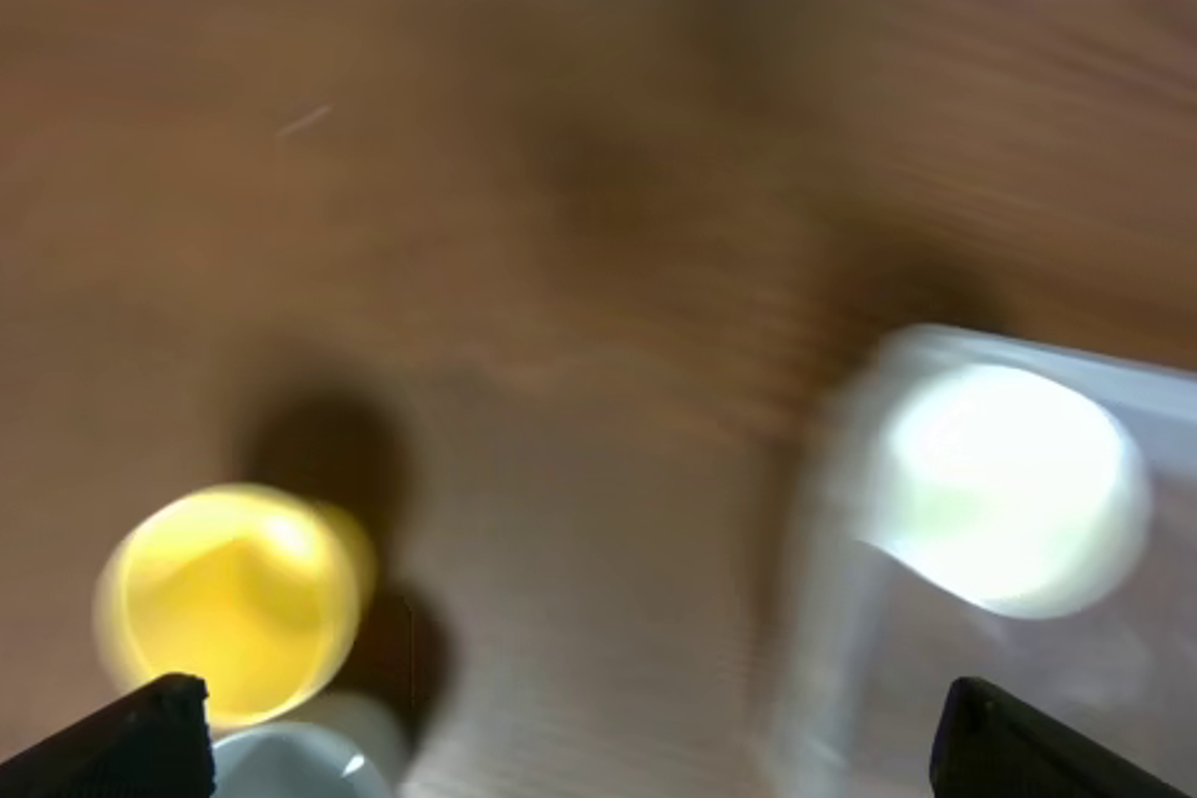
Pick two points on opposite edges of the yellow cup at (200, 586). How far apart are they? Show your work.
Real span ≈ 8.3 cm
Opposite edges: (117, 552), (348, 648)
Span in the image = √((348 − 117)² + (648 − 552)²) = 250 px
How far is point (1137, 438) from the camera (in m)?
0.354
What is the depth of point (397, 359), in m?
0.354
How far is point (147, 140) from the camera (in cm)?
35.8
